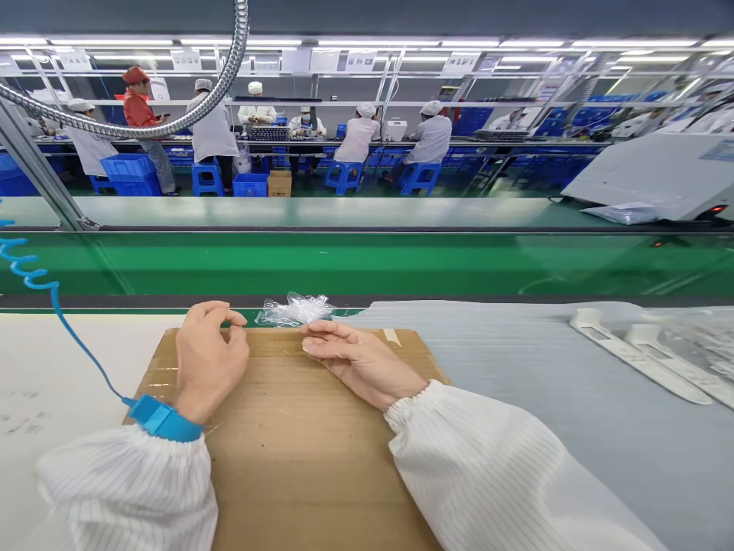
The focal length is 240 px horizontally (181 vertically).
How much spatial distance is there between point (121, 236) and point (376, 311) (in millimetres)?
797

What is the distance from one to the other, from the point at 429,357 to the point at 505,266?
1134mm

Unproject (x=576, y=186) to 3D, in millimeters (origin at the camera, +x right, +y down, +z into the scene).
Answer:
(744, -465, 1331)

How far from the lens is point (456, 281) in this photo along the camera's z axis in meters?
1.512

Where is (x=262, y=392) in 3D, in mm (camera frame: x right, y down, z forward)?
(-111, 174, 247)

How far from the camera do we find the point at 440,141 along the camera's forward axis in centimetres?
356.5

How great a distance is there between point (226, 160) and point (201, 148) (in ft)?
1.350

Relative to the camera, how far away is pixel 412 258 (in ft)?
4.329

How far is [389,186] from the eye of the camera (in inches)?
182.25

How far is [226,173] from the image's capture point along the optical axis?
2.766m

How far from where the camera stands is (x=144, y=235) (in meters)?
0.561

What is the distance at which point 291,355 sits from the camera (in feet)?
0.980

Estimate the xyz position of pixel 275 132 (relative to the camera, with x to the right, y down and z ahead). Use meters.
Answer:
(-1.202, -2.652, 3.083)

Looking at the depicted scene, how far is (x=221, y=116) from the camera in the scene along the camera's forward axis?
2113 millimetres

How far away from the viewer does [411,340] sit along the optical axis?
39.0 centimetres
